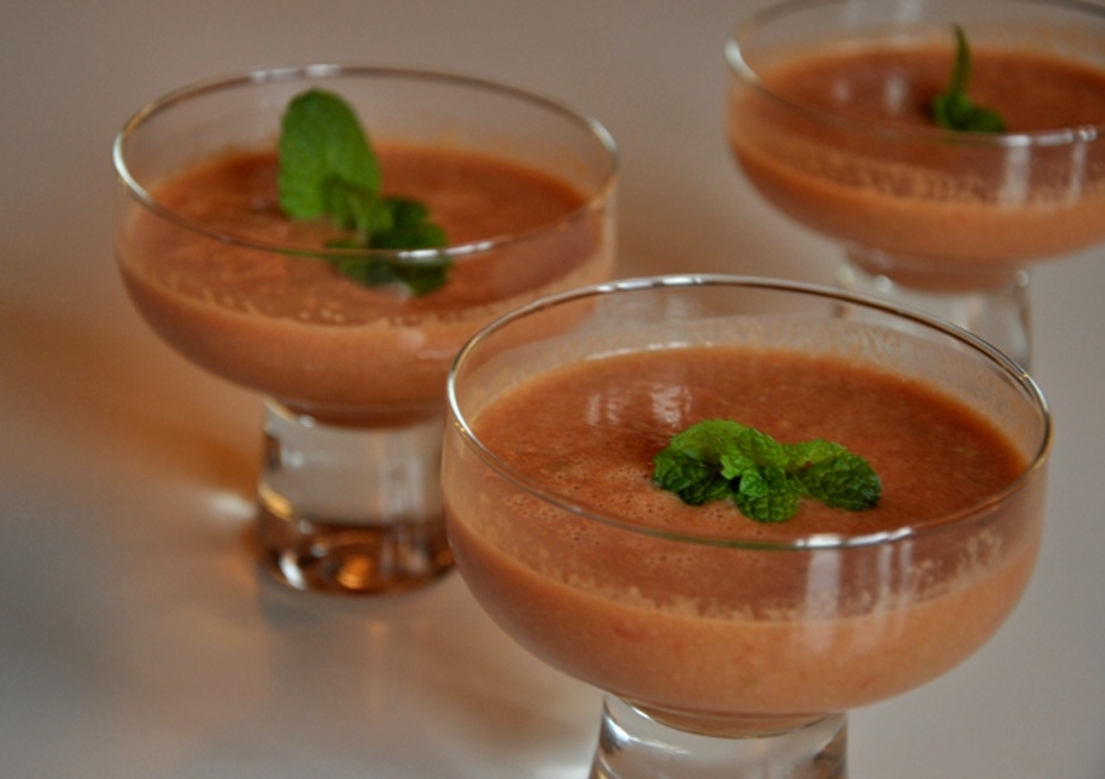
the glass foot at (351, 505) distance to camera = 54.5 cm
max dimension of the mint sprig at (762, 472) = 3.5 cm
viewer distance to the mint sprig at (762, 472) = 43.4 cm
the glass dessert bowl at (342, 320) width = 9.3 cm
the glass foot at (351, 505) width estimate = 3.8 cm
